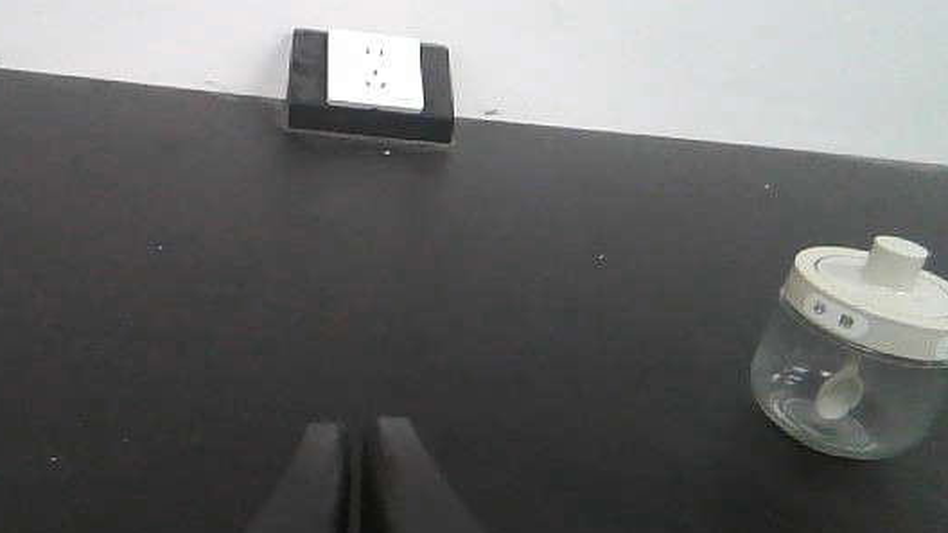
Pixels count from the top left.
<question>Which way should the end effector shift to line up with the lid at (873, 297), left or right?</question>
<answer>right</answer>
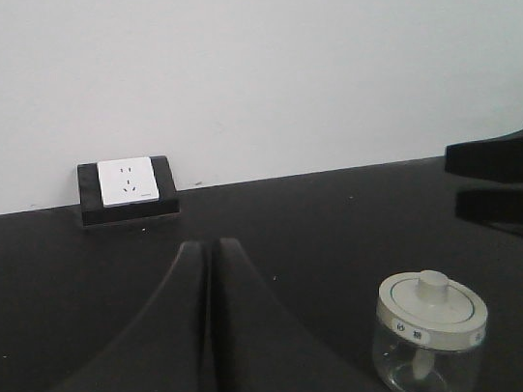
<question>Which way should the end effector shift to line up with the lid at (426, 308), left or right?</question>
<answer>right</answer>
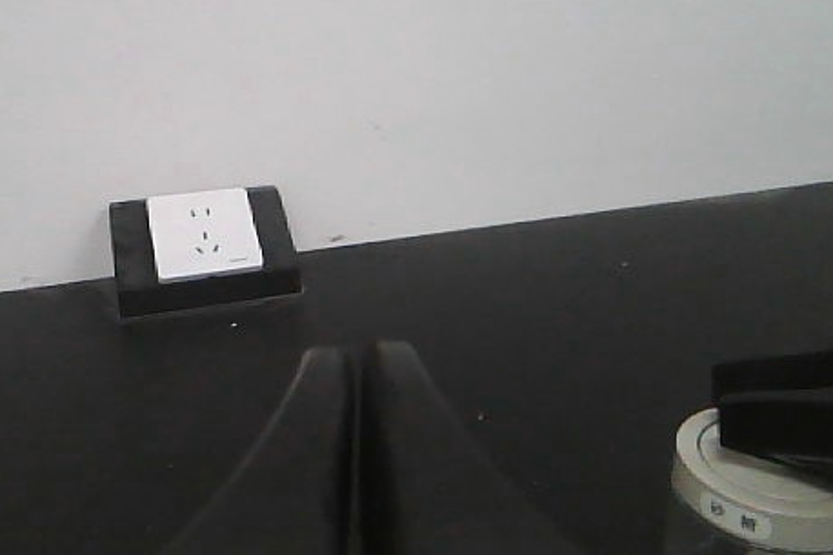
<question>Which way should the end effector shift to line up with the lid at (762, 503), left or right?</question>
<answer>right</answer>
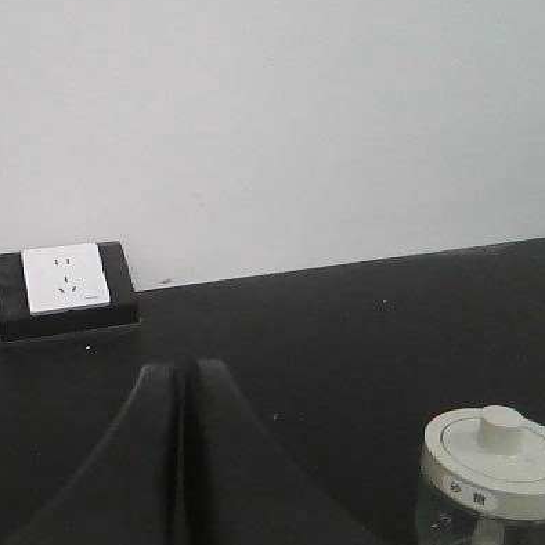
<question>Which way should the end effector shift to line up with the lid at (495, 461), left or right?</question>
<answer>right</answer>
